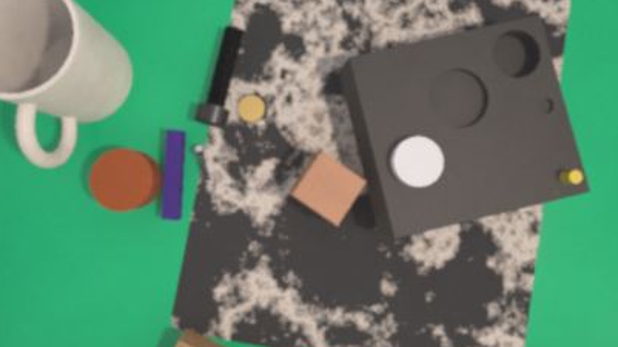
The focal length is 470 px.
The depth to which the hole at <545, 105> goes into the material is 0.003 m.
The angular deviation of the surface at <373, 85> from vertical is 90°.
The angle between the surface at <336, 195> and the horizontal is 0°.
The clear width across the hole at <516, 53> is 0.034 m.
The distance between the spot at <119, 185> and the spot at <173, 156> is 0.043 m.
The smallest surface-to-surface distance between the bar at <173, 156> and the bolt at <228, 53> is 0.012 m.
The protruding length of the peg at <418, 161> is 0.008 m.
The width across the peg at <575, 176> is 0.009 m.
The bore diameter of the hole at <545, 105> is 0.011 m.
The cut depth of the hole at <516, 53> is 0.014 m.
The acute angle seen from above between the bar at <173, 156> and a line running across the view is 88°.
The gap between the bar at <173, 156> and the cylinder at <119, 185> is 0.004 m.
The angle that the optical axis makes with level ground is 85°.
